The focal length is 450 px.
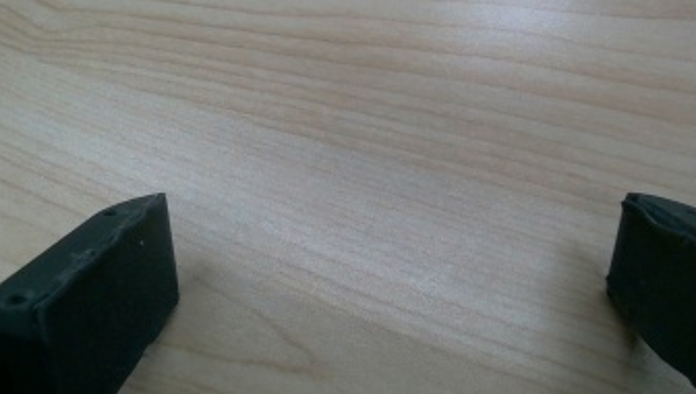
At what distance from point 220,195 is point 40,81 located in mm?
64

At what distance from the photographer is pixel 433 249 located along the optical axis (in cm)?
9.9

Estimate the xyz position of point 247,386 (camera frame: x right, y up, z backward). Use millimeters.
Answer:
(-19, -37, -89)

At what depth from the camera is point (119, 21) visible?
13.0cm

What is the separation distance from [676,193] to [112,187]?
0.133m

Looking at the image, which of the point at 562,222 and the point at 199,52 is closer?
the point at 562,222

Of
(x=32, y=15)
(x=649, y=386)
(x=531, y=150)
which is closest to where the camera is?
(x=649, y=386)

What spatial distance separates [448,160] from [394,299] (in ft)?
0.119

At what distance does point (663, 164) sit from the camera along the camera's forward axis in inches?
4.21

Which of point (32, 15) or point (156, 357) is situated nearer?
point (156, 357)

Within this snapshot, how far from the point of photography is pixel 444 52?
4.81 inches

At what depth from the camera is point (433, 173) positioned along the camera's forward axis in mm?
107

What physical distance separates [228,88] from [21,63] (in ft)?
0.196

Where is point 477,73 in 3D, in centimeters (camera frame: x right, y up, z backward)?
(3.5, 3.3, -11.9)

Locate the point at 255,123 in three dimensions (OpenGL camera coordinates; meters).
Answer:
(-0.023, 0.019, -0.114)

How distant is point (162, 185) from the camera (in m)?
0.107

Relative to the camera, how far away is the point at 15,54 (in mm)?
125

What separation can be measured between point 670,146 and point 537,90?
3.4 centimetres

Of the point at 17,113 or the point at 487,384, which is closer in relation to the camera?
the point at 487,384

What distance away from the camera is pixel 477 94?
0.116m

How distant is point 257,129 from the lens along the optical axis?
0.113m

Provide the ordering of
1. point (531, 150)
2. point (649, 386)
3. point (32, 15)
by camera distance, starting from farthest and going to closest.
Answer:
point (32, 15), point (531, 150), point (649, 386)

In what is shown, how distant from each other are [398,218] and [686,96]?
84mm
